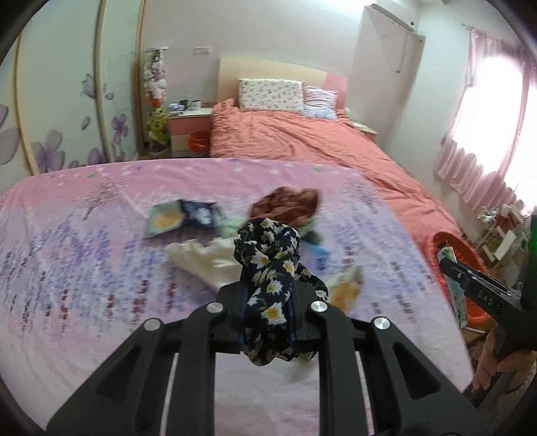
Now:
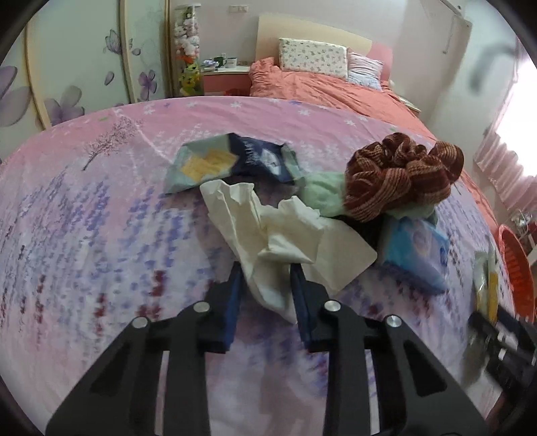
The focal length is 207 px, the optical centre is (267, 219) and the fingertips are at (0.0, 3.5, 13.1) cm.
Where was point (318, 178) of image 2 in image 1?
[231, 223]
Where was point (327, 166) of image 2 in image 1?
[245, 212]
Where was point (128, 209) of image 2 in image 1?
[123, 247]
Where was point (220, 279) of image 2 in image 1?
[178, 283]
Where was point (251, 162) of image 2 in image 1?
[191, 218]
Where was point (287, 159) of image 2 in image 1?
[214, 213]
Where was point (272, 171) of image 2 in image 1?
[203, 222]
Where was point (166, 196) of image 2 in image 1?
[146, 239]
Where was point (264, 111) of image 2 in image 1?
[209, 172]
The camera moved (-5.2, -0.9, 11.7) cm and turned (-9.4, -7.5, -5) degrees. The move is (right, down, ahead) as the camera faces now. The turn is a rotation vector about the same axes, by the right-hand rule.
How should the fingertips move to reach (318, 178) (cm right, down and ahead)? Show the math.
In image 1: (231, 223)
Lens distortion: small
With the camera's turn undone = (231, 223) rotated by (9.4, 7.5, 5) degrees = (259, 187)
Disparity in x = 259 - 318 = -59 px
Pixels from centre = 259 - 267 = -8 px
Depth = (focal length * move right - pixels from centre * move ahead) / disparity = (207 * (-5.2) - (-8) * 11.7) / (-59) = (-1076.4 - (-93.6)) / (-59) = -982.8 / (-59) = 16.7 cm
Right of the camera = (x - centre x) * depth / focal length = (318 - 267) * 16.7 / 207 = 4.1 cm
Down from the camera = (y - centre y) * depth / focal length = (178 - 219) * 16.7 / 207 = -3.3 cm
From the fingertips = (right, down, depth) - fingertips = (4.1, -3.3, 16.7) - (0.0, 3.5, 13.1) = (4.1, -6.8, 3.6) cm
Would the fingertips close on that exact spot? no
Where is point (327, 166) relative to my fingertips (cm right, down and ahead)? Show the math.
In image 1: (245, 212)
Lens distortion: small
With the camera's turn undone = (245, 212) rotated by (9.4, 7.5, 5) degrees = (274, 177)
Disparity in x = 274 - 327 = -53 px
Pixels from centre = 274 - 267 = 7 px
Depth = (focal length * move right - pixels from centre * move ahead) / disparity = (207 * (-5.2) - 7 * 11.7) / (-53) = (-1076.4 - 81.9) / (-53) = -1158.3 / (-53) = 21.9 cm
Right of the camera ≈ 6.7 cm
Down from the camera ≈ -5.9 cm
From the fingertips = (right, down, depth) - fingertips = (6.7, -5.9, 21.9) - (0.0, 3.5, 13.1) = (6.7, -9.4, 8.8) cm
Would the fingertips close on that exact spot? no
